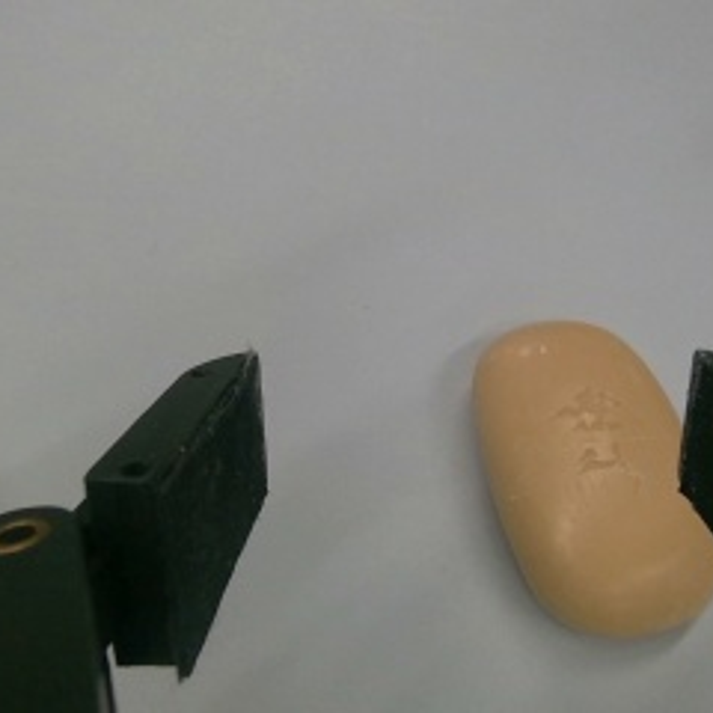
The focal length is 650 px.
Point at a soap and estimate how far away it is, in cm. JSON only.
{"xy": [580, 429], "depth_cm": 17.2}
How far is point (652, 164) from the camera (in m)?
0.270
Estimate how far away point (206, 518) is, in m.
0.077
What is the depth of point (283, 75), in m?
0.288
